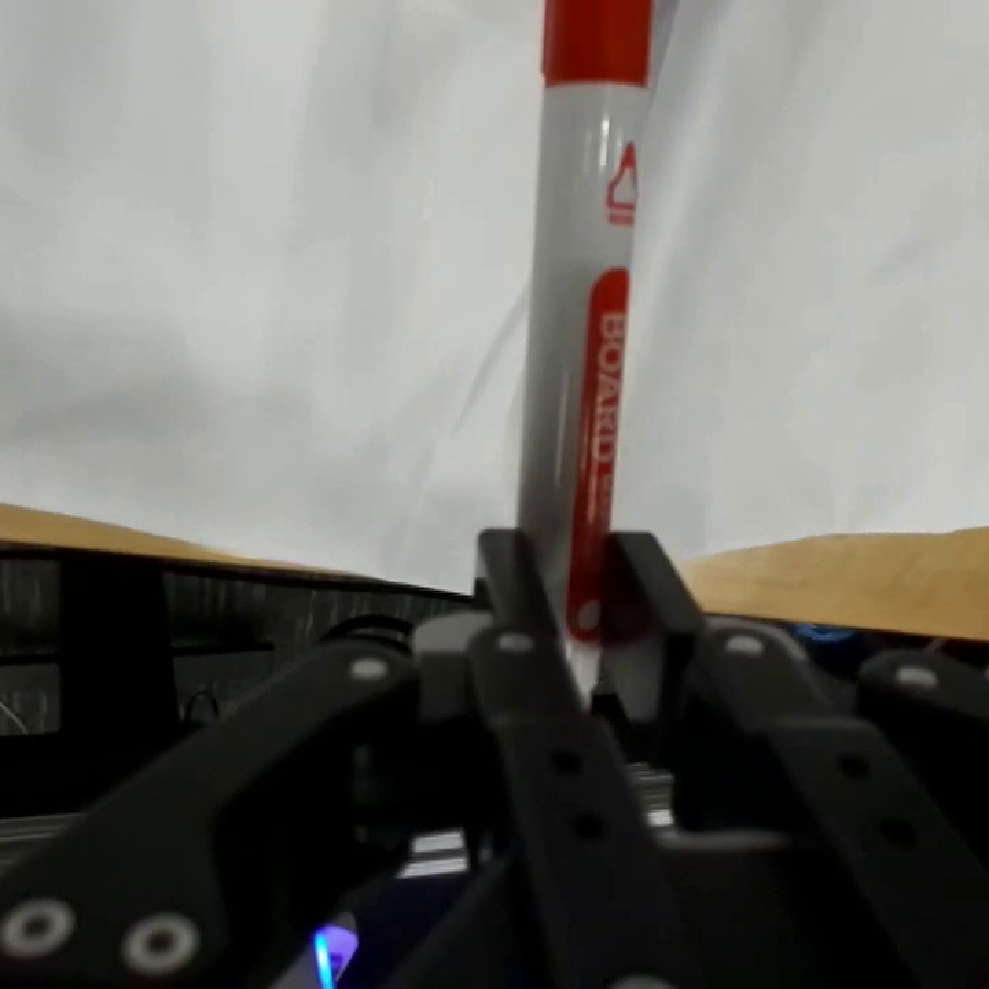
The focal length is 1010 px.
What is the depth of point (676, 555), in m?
0.347
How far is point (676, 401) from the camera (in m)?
0.308
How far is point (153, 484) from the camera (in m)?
0.279
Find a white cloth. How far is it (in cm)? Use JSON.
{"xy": [55, 256], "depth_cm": 23.8}
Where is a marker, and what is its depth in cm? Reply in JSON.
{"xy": [562, 359], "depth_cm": 15.3}
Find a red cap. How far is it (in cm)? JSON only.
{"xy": [580, 57], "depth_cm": 14.1}
